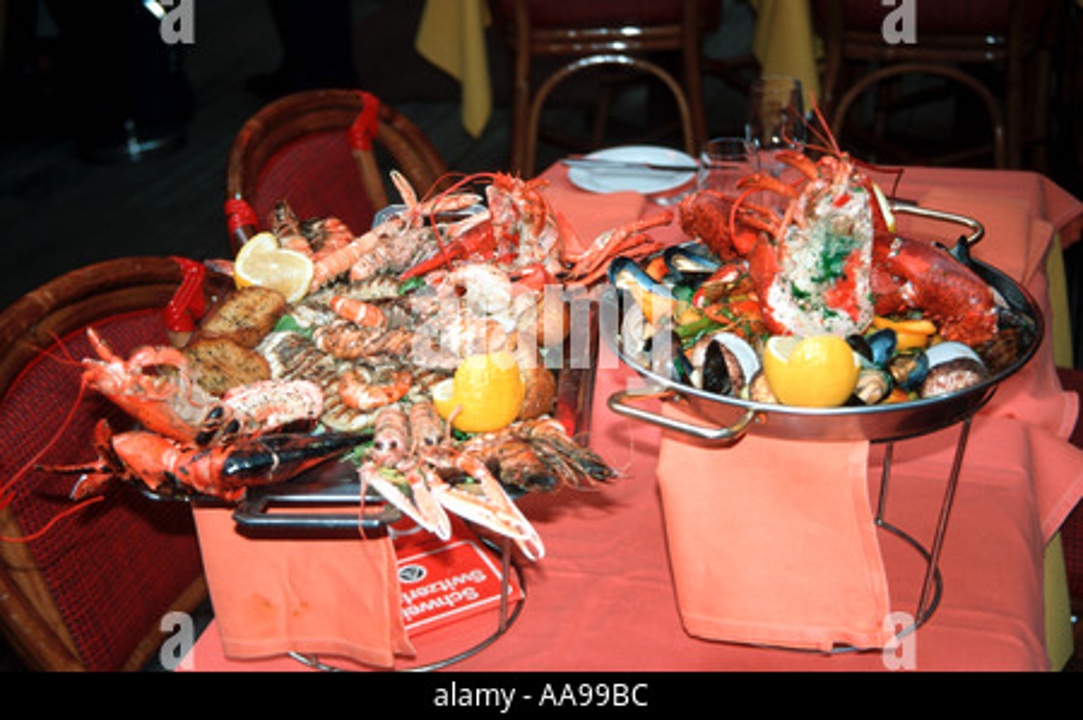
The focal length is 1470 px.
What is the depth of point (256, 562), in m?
1.328
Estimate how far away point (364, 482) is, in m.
1.224
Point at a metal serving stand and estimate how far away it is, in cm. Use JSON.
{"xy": [848, 417], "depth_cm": 119.1}
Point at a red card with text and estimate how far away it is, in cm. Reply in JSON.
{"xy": [448, 576], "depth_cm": 146.7}
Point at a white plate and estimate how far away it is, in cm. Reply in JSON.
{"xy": [634, 174], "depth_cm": 216.6}
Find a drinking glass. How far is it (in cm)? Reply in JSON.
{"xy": [776, 119], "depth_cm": 210.0}
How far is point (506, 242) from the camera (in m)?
1.618
